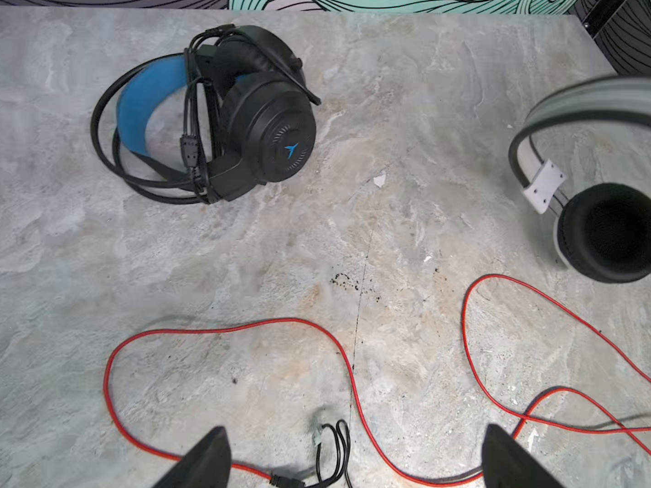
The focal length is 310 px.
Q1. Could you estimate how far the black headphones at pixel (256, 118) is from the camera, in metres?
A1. Approximately 0.295 metres.

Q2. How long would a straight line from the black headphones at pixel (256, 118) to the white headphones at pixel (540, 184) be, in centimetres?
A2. Approximately 28.7 centimetres.

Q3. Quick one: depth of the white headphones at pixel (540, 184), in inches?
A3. Approximately 11.8 inches.

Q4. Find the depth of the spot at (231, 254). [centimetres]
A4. Approximately 33.6 centimetres.

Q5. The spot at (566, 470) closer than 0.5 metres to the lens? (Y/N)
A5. Y.

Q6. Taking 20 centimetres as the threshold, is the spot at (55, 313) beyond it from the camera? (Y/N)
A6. Y.

